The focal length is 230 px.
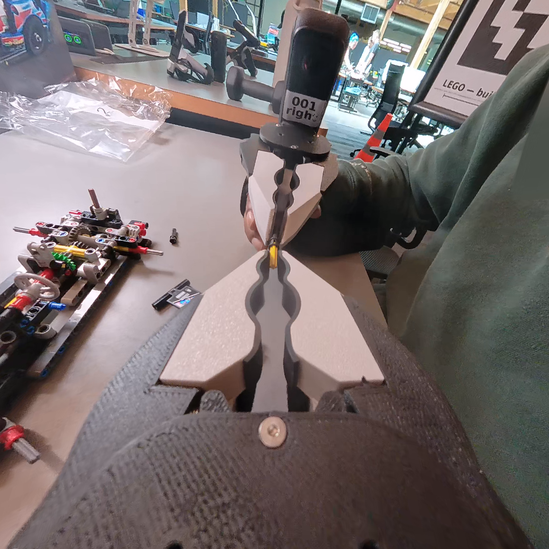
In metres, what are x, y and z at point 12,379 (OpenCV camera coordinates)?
(-0.157, 0.063, 0.138)

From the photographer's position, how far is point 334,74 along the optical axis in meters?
0.19

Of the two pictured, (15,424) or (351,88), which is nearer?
(15,424)

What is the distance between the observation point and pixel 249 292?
0.320 feet

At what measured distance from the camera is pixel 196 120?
1.872 feet

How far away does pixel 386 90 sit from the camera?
277.2 cm

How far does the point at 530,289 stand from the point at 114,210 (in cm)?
35.5

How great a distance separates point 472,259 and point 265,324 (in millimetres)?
192

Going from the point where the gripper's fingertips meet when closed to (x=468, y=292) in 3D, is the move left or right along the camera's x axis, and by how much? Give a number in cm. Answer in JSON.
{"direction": "right", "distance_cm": 16.2}

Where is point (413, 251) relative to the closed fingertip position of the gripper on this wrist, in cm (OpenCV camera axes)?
(19.2, -1.7, 16.7)

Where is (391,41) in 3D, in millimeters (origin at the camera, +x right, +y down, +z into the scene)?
(2330, -4630, 4584)

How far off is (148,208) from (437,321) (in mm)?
355

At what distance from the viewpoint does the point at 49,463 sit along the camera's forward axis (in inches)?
5.07

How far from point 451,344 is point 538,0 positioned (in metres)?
0.59

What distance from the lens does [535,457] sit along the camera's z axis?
0.13 metres

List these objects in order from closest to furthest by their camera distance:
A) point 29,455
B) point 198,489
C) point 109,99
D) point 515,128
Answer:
point 198,489, point 29,455, point 515,128, point 109,99

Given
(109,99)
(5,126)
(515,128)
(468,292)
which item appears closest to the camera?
(468,292)

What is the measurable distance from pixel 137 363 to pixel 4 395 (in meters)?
0.14

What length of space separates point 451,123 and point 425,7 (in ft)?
21.73

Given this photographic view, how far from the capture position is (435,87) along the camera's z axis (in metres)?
0.49

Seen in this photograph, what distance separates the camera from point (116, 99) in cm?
46.3

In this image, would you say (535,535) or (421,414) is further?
(535,535)

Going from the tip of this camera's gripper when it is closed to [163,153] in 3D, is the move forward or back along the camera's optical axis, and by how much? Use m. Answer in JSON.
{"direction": "forward", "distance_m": 0.283}

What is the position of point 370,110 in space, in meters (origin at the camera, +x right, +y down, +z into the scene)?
(2.031, -3.477, 4.892)

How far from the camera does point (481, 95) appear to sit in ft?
1.46

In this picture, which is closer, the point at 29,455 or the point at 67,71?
the point at 29,455

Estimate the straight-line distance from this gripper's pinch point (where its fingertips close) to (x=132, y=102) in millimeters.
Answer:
560
